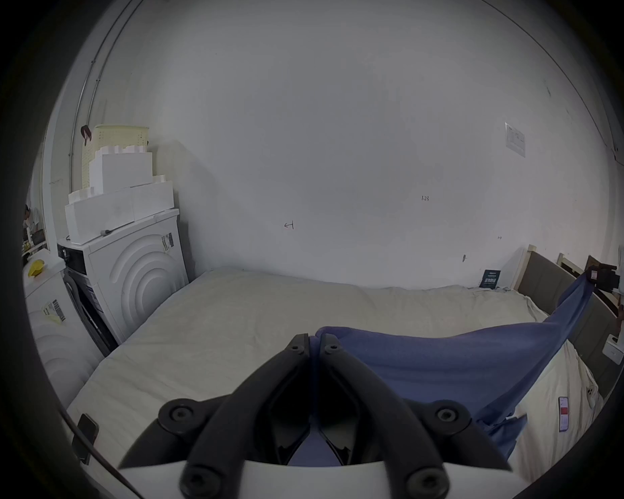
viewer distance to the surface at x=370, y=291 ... 35 inches.
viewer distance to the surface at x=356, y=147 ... 30 inches.
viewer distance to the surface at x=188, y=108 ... 29 inches.
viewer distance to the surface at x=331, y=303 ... 31 inches.
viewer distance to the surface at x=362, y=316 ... 27 inches.
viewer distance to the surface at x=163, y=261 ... 30 inches.
